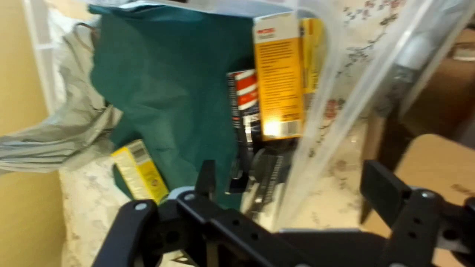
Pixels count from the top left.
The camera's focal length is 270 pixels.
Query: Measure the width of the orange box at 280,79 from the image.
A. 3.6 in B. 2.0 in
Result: B
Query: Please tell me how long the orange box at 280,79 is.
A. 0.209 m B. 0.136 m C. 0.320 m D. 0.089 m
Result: B
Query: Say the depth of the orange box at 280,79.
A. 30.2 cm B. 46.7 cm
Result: A
